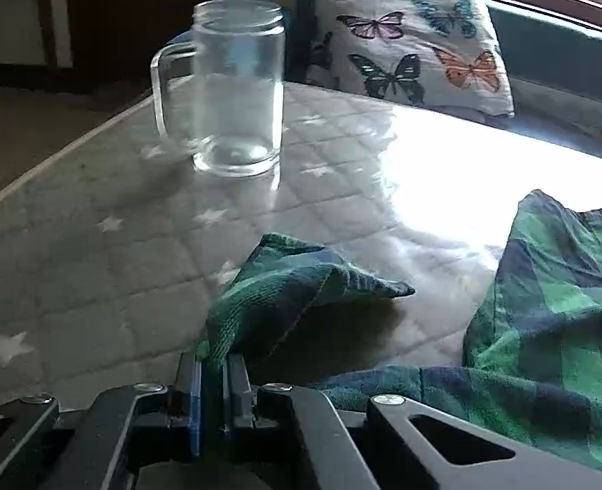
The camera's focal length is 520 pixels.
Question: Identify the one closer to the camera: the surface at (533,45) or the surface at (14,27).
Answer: The surface at (533,45) is in front.

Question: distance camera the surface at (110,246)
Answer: Estimated at 35 centimeters.

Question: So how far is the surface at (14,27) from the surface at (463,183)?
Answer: Around 278 centimeters, point to point.

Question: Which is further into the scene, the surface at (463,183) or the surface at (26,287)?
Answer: I think the surface at (463,183).

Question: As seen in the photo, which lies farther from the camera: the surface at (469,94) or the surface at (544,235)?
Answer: Looks like the surface at (469,94).

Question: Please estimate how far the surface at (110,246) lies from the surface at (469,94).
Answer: Close to 144 centimeters.

